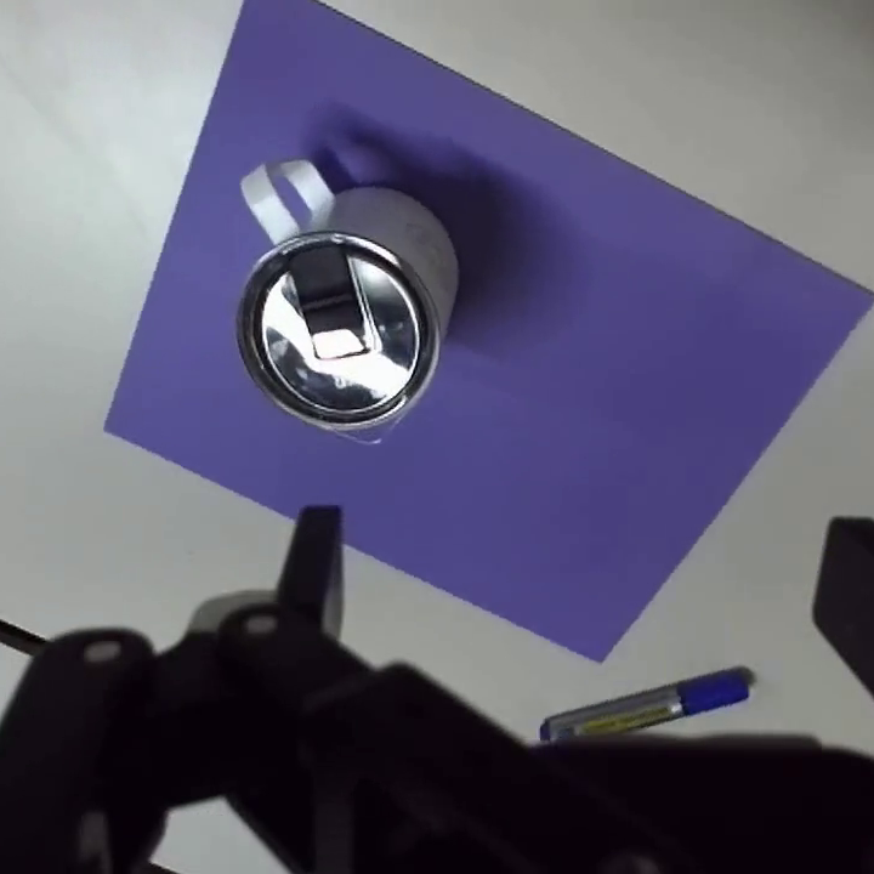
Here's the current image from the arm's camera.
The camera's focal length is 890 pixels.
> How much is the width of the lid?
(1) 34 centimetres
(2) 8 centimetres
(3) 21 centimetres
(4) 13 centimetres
(2)
